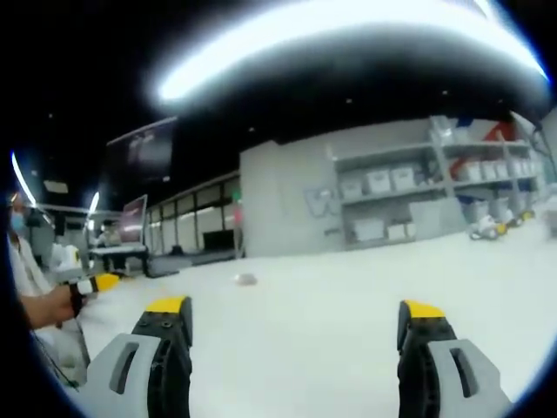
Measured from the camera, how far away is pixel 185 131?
238.0 centimetres

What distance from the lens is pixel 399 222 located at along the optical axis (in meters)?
2.424

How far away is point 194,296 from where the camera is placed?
1.245ft

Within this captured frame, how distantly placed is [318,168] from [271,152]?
871 mm

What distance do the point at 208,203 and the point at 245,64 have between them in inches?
133.14

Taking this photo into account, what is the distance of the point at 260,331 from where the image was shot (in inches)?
8.42

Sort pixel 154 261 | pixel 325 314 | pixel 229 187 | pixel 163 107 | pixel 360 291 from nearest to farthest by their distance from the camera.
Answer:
1. pixel 325 314
2. pixel 360 291
3. pixel 163 107
4. pixel 154 261
5. pixel 229 187

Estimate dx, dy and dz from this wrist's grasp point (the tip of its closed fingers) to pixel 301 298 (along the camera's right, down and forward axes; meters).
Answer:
(0.009, 0.108, 0.220)

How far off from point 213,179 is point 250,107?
2343 millimetres

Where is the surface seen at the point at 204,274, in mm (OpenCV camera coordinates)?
(-373, 245, 697)

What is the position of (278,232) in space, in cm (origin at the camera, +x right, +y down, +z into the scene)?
(-21.6, 24.8, 292.6)

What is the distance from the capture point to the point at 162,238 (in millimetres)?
4363

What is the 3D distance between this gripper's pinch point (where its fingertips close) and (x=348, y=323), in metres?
0.134

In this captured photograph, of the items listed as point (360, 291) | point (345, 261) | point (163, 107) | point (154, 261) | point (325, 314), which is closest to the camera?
point (325, 314)

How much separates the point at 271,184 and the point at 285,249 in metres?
1.103

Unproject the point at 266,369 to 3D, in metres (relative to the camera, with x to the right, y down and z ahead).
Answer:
(-0.023, 0.142, 0.128)

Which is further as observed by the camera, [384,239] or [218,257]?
[218,257]

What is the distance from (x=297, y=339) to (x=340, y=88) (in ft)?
8.430

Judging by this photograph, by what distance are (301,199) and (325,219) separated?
51.0 cm

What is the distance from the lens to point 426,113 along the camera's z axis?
6.966 feet

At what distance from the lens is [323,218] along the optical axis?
9.471 feet

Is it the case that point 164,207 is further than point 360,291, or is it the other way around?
point 164,207

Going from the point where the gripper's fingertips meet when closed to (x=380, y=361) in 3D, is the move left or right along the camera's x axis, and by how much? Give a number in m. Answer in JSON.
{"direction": "right", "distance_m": 0.069}

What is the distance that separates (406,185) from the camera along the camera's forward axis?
189.8 cm

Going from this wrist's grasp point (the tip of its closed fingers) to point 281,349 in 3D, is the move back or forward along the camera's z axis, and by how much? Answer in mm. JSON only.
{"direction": "forward", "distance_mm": 37}

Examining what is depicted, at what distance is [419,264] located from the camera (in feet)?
1.399
